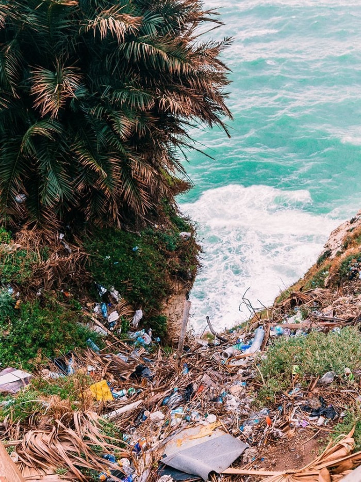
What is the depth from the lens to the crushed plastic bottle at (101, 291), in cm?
785.5
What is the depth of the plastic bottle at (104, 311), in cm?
768.2
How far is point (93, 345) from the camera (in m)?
6.840
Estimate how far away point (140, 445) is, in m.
4.074
